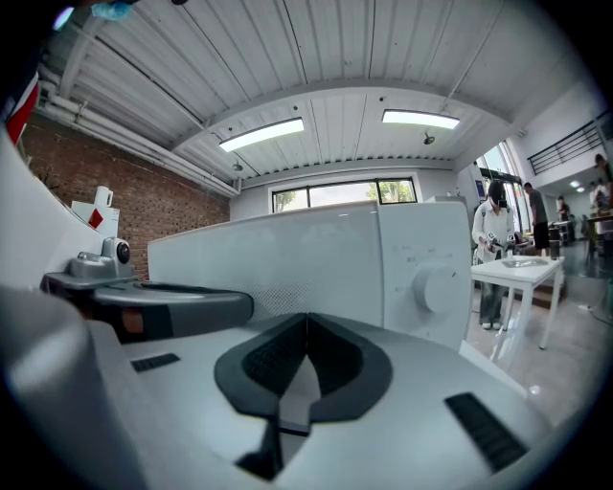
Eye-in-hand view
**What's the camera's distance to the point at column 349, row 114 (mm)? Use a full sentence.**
Looking through the camera, the point at column 349, row 114 is about 1631 millimeters away.

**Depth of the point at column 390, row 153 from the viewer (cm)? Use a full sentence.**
Looking through the camera, the point at column 390, row 153 is about 253.1 centimeters away.

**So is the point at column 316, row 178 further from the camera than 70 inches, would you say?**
Yes

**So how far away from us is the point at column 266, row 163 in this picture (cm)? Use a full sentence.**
The point at column 266, row 163 sits 276.9 centimeters from the camera.

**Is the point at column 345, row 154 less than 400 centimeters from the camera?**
Yes

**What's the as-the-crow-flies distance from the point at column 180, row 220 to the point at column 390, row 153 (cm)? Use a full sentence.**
The point at column 180, row 220 and the point at column 390, row 153 are 433.2 centimeters apart.

